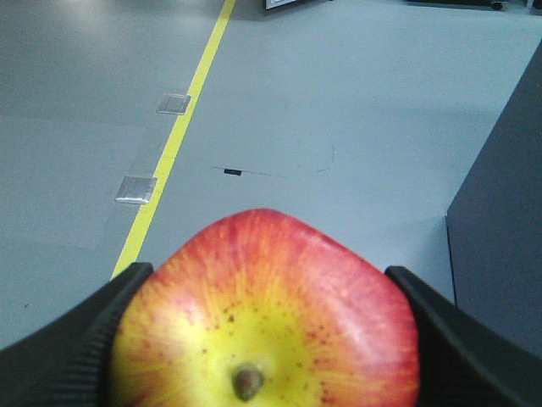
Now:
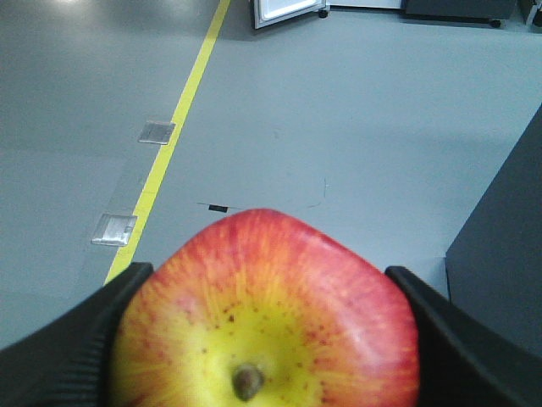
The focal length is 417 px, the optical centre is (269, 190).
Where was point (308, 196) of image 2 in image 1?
[317, 161]
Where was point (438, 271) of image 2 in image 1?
[439, 228]
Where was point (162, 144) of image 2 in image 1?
[178, 114]
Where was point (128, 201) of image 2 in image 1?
[148, 165]
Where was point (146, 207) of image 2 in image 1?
[166, 170]
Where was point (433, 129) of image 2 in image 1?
[435, 102]
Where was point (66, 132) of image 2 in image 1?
[88, 103]
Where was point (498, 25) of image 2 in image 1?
[499, 8]
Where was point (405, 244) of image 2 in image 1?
[408, 204]
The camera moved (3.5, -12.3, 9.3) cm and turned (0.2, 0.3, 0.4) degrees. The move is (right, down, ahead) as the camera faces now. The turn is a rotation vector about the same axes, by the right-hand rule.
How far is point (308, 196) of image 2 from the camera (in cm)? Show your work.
Same point in image 1: (317, 161)
Lens distortion: small
Corrected for the turn = (317, 161) rotated by (-0.2, -0.3, -0.4) degrees = (315, 162)
Parallax in y = 162 − 196 = -34 px
Pixels from centre = 162 − 190 = -28 px
Depth = (focal length × move down − pixels from centre × move ahead) / parallax = (417 × (-12.3) − (-28) × 9.3) / (-34) = (-5129.1 − (-260.4)) / (-34) = -4868.7 / (-34) = 143.2 cm
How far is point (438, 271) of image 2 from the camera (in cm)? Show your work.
Same point in image 1: (439, 228)
Lens distortion: small
Corrected for the turn = (439, 228) rotated by (-0.2, -0.3, -0.4) degrees = (437, 228)
Parallax in y = 228 − 271 = -43 px
Pixels from centre = 228 − 190 = 38 px
Depth = (focal length × move down − pixels from centre × move ahead) / parallax = (417 × (-12.3) − 38 × 9.3) / (-43) = (-5129.1 − 353.4) / (-43) = -5482.5 / (-43) = 127.5 cm
